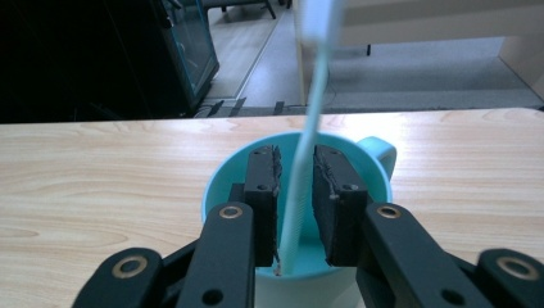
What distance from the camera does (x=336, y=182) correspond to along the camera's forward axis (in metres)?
0.08

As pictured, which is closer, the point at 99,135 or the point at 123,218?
the point at 123,218

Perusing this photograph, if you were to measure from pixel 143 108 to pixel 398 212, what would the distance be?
1.42m

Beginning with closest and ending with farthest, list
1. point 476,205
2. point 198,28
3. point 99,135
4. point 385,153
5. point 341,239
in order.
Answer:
point 341,239
point 385,153
point 476,205
point 99,135
point 198,28

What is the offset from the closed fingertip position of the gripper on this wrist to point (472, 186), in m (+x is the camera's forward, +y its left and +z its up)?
(0.123, -0.162, -0.022)

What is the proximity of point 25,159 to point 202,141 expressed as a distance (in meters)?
0.25

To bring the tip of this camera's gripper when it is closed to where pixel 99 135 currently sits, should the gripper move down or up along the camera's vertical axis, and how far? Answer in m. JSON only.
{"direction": "up", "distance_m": 0.032}

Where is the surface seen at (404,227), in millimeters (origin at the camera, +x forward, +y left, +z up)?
(63, -30, -17)

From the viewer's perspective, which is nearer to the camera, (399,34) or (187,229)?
(187,229)

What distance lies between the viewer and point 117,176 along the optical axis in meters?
0.32

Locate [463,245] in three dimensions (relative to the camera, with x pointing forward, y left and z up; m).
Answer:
(0.198, -0.138, -0.066)

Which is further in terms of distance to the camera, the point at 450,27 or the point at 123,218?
the point at 450,27

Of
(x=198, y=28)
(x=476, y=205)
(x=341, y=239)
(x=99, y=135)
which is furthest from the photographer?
(x=198, y=28)

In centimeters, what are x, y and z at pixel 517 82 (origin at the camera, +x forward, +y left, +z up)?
(143.5, -127.6, 36.8)

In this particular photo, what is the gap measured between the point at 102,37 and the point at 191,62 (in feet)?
1.72

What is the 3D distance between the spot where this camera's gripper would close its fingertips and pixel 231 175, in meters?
0.05

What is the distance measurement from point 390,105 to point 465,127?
1243 mm

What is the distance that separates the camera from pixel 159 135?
0.37 meters

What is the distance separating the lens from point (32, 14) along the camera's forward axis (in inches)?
42.50

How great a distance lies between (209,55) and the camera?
1852 millimetres

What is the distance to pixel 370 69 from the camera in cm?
176.8

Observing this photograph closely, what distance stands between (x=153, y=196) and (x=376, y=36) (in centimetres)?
124.2

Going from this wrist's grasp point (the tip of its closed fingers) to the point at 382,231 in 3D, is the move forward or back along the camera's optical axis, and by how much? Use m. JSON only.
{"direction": "back", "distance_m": 0.050}

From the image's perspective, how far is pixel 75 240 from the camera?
0.25 m

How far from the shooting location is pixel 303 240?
212 mm

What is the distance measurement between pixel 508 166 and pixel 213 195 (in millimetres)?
265

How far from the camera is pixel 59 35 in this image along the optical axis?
44.49 inches
